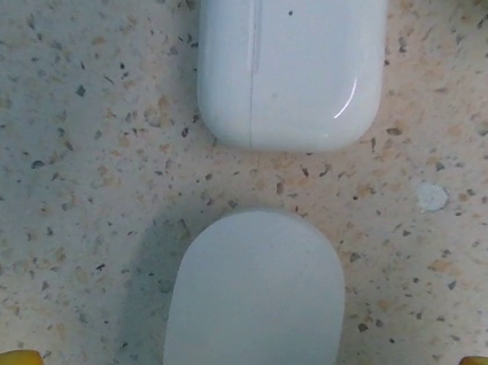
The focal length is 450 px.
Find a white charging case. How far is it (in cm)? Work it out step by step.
Pixel: (292, 35)
Edge pixels: (200, 40), (383, 47)
Size in pixels = √((383 − 200)² + (47 − 40)²) = 183 px
True size ≈ 4.3 cm
Depth = focal length × true size / size in pixels = 450 × 4.3 / 183 = 10.6 cm
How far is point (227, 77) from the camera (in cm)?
10.3
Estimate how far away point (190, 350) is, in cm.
10.7
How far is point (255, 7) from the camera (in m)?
0.100
